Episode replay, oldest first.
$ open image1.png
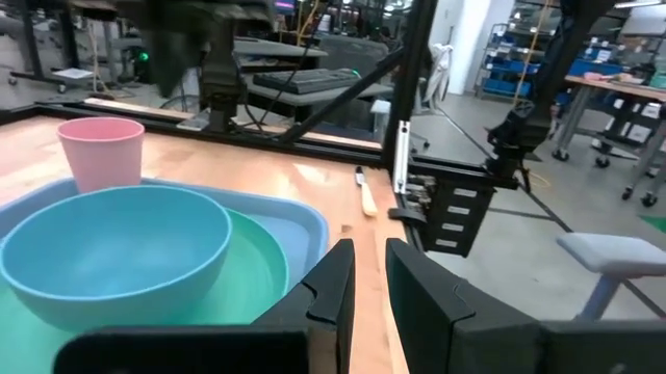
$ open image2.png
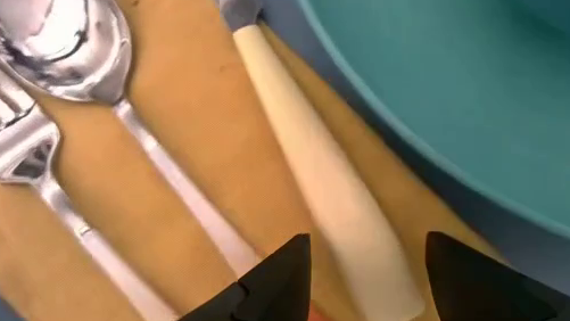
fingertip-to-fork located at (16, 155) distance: 11 cm.
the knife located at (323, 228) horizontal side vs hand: Left.
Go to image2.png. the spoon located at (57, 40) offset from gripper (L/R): 10 cm left.
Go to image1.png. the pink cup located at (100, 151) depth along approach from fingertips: 25 cm.
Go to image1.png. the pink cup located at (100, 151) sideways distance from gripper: 26 cm left.
